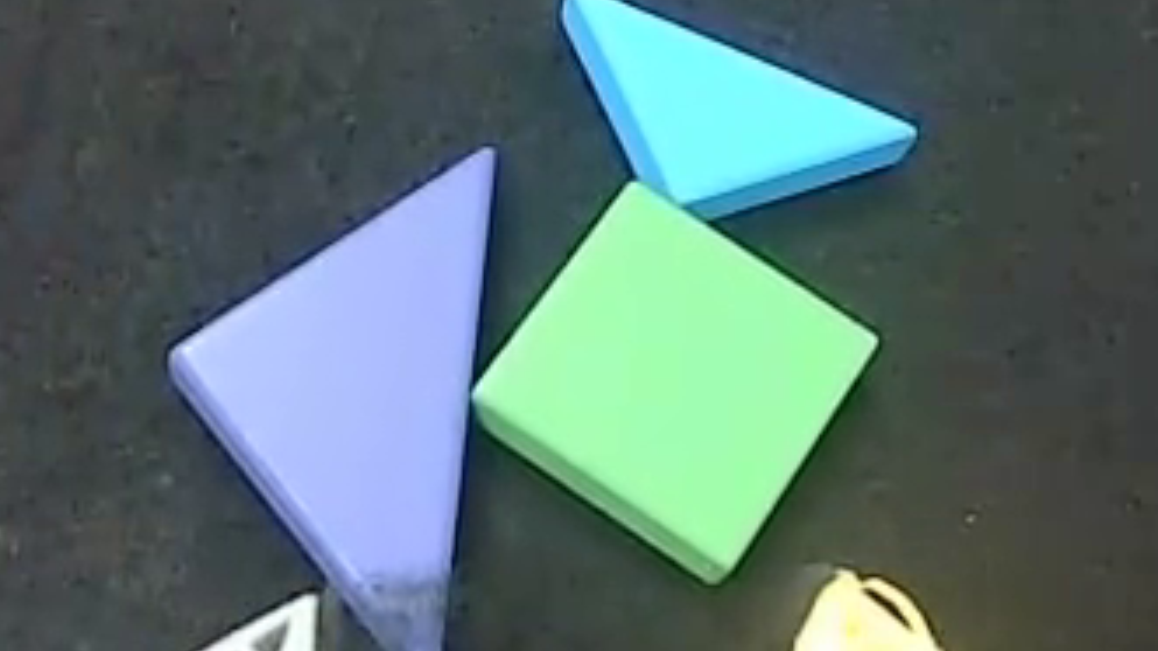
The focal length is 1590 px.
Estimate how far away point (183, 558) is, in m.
0.18
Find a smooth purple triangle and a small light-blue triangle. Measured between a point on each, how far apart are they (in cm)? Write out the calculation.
Smooth purple triangle: pixel (348, 393), depth ≈ 17.6 cm
Small light-blue triangle: pixel (732, 120), depth ≈ 19.4 cm
Gap across the image ≈ 5.7 cm
Depth gap = 19.4 − 17.6 = 1.8 cm
Straight-line distance = √(gap across the image² + depth gap²) = √(5.7² + 1.8²) = 6.0 cm
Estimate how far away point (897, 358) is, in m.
0.19
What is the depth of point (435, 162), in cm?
19.9
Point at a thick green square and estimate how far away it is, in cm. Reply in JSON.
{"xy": [673, 372], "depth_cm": 18.0}
